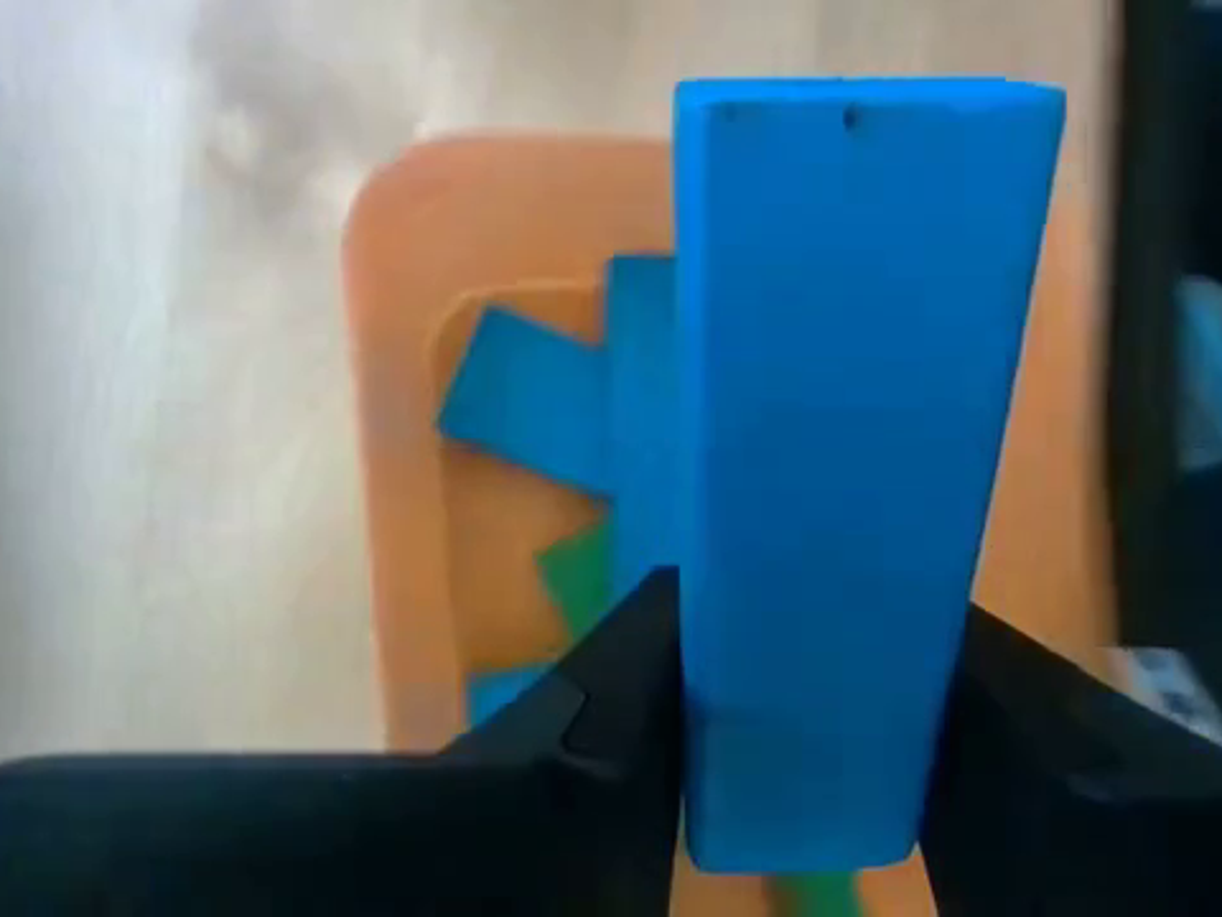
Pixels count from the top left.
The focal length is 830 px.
Before I do anything, I need to know how wide the long blue block is. I need it in cm.
Side to side, the width of the long blue block is about 2.5cm.
Depth estimate for the long blue block, please. I need it in cm.
The long blue block lies at roughly 6.5cm from the camera.
